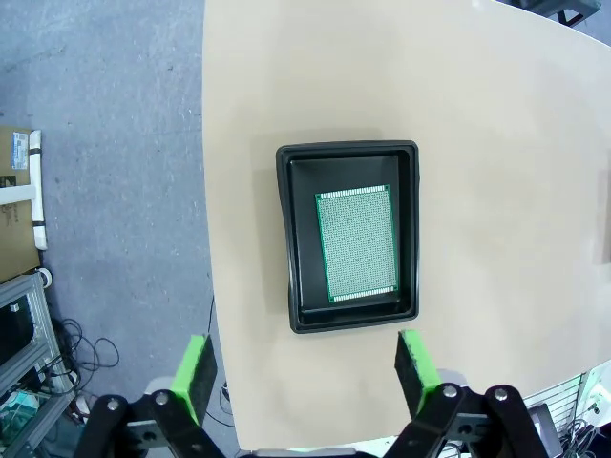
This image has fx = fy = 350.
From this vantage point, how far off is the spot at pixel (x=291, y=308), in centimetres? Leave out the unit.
33.5
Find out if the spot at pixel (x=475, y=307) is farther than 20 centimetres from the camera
Yep
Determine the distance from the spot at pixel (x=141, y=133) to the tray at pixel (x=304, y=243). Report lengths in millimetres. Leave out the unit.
1041
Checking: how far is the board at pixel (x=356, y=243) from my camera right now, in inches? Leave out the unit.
14.2
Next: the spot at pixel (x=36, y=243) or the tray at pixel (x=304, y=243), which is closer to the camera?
tray at pixel (x=304, y=243)
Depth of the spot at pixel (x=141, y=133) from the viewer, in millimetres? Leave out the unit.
1119
